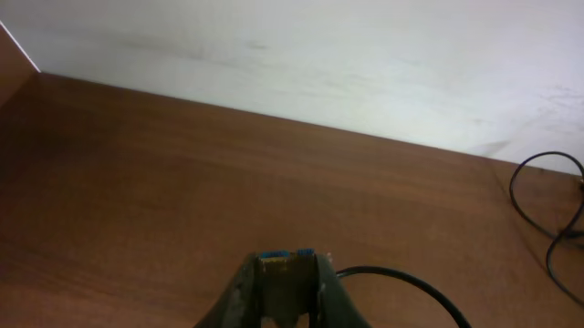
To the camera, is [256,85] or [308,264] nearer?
[308,264]

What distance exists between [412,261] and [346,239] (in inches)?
4.84

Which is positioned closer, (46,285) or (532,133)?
(46,285)

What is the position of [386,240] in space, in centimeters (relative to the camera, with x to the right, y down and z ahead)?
(17.1, 13.8, 53.8)

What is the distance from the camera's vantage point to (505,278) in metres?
0.522

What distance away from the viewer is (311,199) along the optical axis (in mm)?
569

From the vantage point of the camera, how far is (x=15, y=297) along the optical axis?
1.416 feet

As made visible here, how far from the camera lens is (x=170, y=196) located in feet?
1.778

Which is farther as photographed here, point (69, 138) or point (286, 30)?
point (69, 138)

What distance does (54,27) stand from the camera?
0.573 meters

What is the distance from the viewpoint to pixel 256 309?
0.200ft

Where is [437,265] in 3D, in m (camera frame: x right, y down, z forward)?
(0.256, 0.179, 0.521)

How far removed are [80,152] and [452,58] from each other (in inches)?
27.58

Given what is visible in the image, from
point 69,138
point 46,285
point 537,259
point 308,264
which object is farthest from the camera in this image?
point 69,138

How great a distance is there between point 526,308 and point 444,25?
0.488 metres

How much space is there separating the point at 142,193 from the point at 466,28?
60.5 centimetres

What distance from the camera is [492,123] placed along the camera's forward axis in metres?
0.588

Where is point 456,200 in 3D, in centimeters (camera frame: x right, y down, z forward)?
(33.4, 7.4, 59.9)

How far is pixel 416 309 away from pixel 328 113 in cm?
40.2

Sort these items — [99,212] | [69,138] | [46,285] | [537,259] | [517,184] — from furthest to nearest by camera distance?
[517,184]
[69,138]
[537,259]
[99,212]
[46,285]

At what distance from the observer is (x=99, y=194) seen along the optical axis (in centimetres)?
53.0

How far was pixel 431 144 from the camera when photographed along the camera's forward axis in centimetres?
66.6

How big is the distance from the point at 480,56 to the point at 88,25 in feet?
2.301
